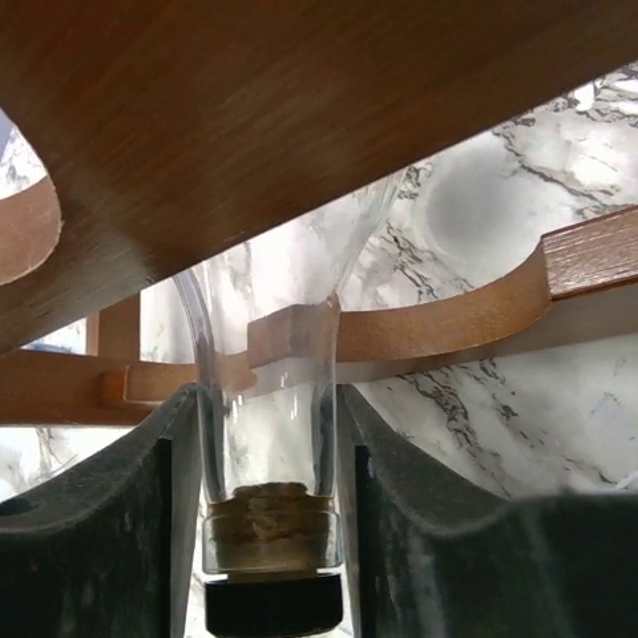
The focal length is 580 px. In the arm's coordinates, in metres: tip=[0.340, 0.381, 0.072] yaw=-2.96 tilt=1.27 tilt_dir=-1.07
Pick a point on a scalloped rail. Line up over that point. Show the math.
Scalloped rail: at (209, 113)
Going straight down, the gripper lands at: (397, 411)
Gap right in the picture ≈ 0.074 m (measured parallel to the ground, though from here the point appears left of the landing spot)
Gap up in the picture ≈ 0.010 m
Picture right, in the arm's axes = (cos(yaw), sin(yaw)) = (cos(-2.96), sin(-2.96)) = (-0.984, -0.181)
Picture up, in the arm's axes = (-sin(yaw), cos(yaw)) = (0.181, -0.984)
Move = gap right · picture right + gap up · picture up = 0.074 · (-0.984, -0.181) + 0.010 · (0.181, -0.984) = (-0.071, -0.023) m
New position = tip + move = (0.340, 0.381) + (-0.071, -0.023) = (0.269, 0.358) m
Length of the move = √((-0.071)² + (-0.023)²) = 0.075 m
Already lined up (within 0.02 m)? 0.075 ≥ 0.02, so no
